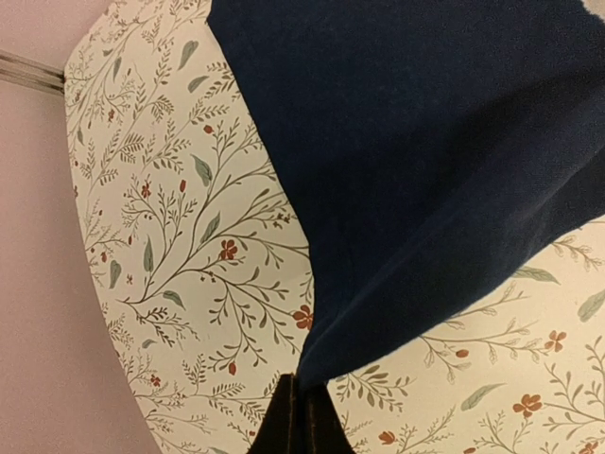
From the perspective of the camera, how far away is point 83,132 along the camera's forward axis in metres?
0.32

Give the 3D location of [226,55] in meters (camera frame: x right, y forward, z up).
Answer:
(-0.060, 0.236, 0.137)

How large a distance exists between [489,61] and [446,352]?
0.18 metres

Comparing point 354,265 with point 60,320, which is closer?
point 354,265

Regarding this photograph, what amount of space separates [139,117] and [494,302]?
33.0 centimetres

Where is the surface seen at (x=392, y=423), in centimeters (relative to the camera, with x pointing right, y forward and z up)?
(6.3, 18.3, -13.5)

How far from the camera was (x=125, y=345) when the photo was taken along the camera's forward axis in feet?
0.93

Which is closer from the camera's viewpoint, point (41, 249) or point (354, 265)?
point (354, 265)

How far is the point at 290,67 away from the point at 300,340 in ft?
0.63

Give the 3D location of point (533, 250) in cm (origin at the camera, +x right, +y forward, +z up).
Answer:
(13.6, 15.3, -1.6)

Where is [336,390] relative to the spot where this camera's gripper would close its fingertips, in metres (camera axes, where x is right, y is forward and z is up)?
(0.024, 0.105, -0.062)

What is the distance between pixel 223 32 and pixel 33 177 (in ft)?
1.05

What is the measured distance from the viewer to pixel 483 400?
0.16 m

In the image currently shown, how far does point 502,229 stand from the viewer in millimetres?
156

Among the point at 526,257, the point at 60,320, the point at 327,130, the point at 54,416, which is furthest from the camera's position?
the point at 60,320

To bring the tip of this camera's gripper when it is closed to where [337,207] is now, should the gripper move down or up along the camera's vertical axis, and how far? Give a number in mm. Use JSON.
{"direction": "up", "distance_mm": 61}

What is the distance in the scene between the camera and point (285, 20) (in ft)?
0.70

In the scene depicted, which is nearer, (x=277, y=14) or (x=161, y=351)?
(x=277, y=14)

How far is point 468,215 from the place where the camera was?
163mm

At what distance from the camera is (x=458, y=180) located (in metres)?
0.17

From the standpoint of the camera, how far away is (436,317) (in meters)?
0.17

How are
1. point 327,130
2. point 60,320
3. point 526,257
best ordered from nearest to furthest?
point 526,257 → point 327,130 → point 60,320

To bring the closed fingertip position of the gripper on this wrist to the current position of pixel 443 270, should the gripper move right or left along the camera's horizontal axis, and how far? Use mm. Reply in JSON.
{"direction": "right", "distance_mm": 81}

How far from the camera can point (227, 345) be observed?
23.3 centimetres

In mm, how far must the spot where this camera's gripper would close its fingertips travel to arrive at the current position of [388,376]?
118

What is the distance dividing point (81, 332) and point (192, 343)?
0.18m

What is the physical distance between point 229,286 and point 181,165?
10.7cm
